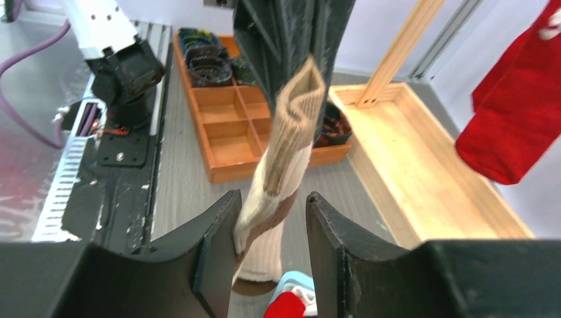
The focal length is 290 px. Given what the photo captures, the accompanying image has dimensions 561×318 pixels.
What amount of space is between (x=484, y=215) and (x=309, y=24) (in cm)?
61.6

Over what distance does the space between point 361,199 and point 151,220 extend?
354 mm

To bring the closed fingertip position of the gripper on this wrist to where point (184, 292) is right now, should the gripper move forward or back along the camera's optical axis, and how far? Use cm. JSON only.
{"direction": "back", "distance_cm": 8.8}

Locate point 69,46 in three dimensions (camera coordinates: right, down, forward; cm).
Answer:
(-41.4, -23.0, 56.4)

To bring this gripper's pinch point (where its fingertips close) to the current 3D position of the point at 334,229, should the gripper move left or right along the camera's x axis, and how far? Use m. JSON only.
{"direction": "right", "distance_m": 0.022}

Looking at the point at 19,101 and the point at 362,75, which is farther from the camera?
the point at 362,75

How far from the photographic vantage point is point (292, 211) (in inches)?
18.56

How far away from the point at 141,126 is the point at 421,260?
0.516m

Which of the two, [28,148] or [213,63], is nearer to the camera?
[28,148]

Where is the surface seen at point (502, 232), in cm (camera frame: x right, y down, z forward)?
(42.6, 13.2, 53.5)

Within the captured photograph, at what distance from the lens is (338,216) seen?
0.107 meters

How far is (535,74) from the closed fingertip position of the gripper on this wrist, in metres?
0.309

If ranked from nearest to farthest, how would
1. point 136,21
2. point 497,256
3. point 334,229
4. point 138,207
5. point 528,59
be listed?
point 497,256, point 334,229, point 528,59, point 138,207, point 136,21

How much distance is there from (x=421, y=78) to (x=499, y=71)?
0.519 meters

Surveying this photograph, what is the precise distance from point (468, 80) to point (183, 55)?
0.702 metres

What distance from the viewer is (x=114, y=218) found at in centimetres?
39.4

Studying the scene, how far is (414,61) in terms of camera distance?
0.859 m

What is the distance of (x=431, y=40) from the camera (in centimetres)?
80.7

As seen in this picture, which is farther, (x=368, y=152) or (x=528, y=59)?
(x=368, y=152)

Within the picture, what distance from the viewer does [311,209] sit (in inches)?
4.85

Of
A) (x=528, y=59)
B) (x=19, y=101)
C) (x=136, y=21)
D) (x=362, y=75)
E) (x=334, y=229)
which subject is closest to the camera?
(x=334, y=229)

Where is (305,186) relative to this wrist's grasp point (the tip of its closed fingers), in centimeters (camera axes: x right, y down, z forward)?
(5.3, 2.4, 35.8)

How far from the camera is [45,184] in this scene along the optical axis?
1.303ft

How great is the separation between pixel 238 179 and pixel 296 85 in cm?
38.4

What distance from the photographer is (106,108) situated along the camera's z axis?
449 millimetres

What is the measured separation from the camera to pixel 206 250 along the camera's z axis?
79 mm

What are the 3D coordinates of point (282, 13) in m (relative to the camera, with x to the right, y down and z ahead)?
(0.002, -0.060, 0.115)
